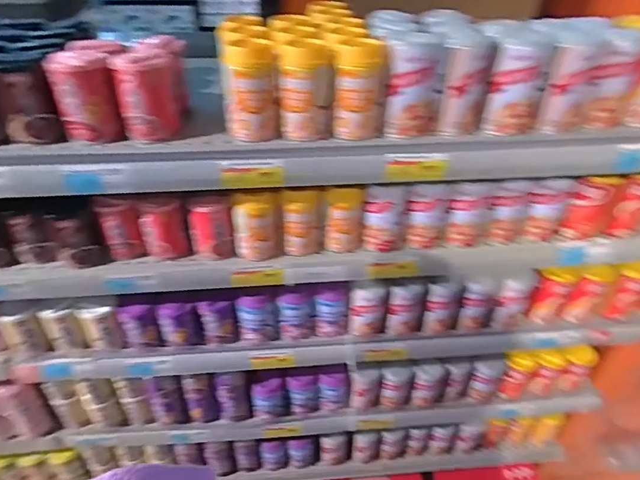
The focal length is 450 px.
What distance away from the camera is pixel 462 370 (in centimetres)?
93.9

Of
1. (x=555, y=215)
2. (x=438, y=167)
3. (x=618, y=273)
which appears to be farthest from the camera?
(x=618, y=273)

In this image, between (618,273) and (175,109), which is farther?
(618,273)

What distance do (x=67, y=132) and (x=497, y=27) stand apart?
1.909 feet

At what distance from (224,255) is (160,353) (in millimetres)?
243

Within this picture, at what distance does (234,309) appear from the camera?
77.3cm

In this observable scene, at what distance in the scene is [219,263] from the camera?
0.693 meters

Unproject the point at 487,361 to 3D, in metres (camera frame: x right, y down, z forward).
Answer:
(0.342, 0.248, 0.924)

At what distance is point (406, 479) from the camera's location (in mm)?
1147

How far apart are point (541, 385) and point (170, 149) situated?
851 mm

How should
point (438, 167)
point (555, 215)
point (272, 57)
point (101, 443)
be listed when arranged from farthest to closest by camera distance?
1. point (101, 443)
2. point (555, 215)
3. point (438, 167)
4. point (272, 57)

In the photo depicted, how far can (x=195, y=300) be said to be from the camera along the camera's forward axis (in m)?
0.761

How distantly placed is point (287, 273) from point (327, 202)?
0.126 meters

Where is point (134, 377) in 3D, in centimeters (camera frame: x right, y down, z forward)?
(-34.5, 25.5, 83.2)

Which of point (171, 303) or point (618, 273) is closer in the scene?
point (171, 303)

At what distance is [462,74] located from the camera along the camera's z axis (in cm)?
56.0

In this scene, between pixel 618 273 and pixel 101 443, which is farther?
pixel 101 443

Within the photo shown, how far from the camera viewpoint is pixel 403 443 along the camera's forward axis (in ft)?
3.549

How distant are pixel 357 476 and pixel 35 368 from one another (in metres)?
0.778

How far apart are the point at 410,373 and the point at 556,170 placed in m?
0.483

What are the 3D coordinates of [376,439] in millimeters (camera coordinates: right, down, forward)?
(133, 473, 1068)

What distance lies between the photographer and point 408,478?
3.777 ft

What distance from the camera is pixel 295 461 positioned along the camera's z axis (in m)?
1.081
